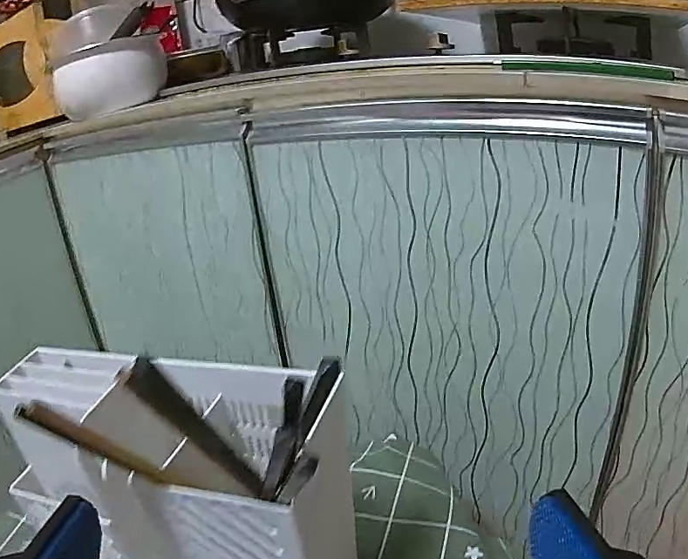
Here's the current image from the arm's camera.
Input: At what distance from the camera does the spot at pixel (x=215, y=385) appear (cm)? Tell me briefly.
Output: The spot at pixel (x=215, y=385) sits 31.7 cm from the camera.
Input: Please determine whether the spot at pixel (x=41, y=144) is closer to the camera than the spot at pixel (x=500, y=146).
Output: No.
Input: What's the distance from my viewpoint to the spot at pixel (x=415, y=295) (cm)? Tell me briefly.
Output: In camera coordinates, the spot at pixel (x=415, y=295) has a depth of 60.2 cm.
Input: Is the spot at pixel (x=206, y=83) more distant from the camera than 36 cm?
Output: Yes.
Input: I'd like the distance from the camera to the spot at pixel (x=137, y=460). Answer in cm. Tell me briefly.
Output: The estimated depth of the spot at pixel (x=137, y=460) from the camera is 23.8 cm.
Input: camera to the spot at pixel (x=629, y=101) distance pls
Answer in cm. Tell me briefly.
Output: In camera coordinates, the spot at pixel (x=629, y=101) has a depth of 41.0 cm.
